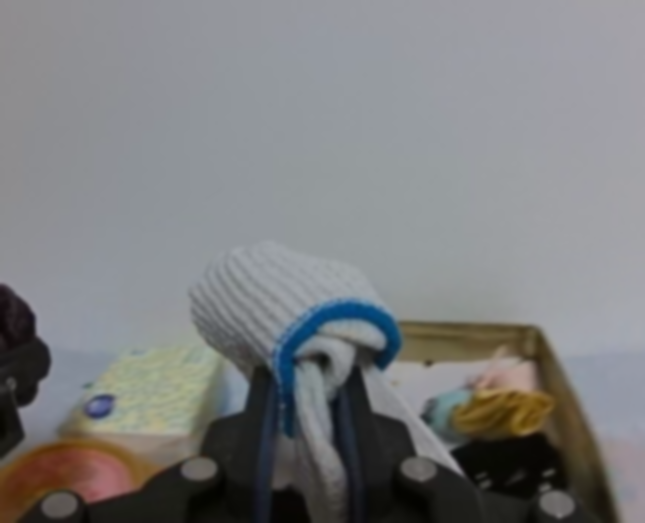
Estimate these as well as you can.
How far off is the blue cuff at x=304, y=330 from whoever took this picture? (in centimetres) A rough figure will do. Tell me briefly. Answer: Around 11 cm.
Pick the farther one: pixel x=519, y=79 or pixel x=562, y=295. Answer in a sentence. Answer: My answer is pixel x=562, y=295.
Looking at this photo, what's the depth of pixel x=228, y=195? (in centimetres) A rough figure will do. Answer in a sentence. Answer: It's about 41 cm away.
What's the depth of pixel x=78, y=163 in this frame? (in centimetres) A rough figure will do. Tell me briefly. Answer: About 42 cm from the camera.
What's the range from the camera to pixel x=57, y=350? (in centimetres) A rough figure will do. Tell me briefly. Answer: 49 cm from the camera.
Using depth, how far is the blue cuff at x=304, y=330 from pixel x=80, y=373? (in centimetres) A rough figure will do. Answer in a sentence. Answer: My estimate is 45 cm.
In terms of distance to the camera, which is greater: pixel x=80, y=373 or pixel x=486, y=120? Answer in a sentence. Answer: Pixel x=80, y=373 lies farther out.
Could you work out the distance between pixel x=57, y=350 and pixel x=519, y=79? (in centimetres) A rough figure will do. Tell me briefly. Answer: Roughly 59 cm in a straight line.
